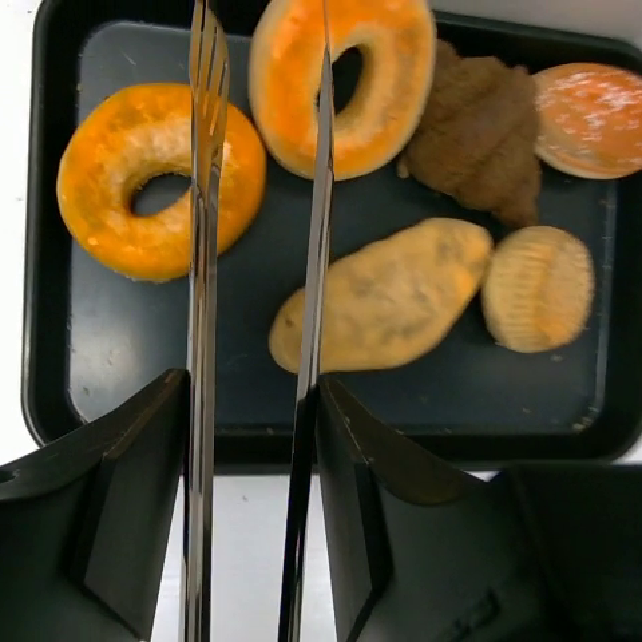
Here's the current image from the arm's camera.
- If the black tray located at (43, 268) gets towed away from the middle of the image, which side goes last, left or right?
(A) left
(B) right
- B
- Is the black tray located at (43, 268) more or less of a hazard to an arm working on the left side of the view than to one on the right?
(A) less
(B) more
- B
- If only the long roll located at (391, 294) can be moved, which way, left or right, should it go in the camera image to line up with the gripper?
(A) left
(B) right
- A
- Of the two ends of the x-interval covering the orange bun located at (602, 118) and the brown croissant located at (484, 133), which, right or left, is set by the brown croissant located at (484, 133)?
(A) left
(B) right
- A
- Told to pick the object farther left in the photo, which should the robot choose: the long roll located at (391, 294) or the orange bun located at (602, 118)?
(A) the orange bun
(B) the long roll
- B
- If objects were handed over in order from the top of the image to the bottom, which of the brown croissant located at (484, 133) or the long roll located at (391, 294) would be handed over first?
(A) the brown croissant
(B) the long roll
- A
